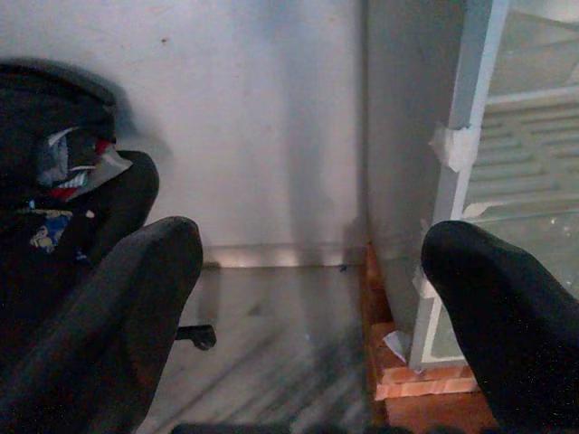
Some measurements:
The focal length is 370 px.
<question>From the camera, how far is the surface at 475,308 in centimeters? Round it. Number only.</question>
<answer>8</answer>
<question>Camera-wise, the surface at 209,331 or the surface at 427,141, which is closer?</question>
<answer>surface at 427,141</answer>
<question>Would you say the surface at 232,188 lies more than 50 centimetres from where the camera is?</question>
<answer>Yes.</answer>
<question>How far away from the viewer does the surface at 469,298 sit in centimeters? Round it. Number only.</question>
<answer>8</answer>
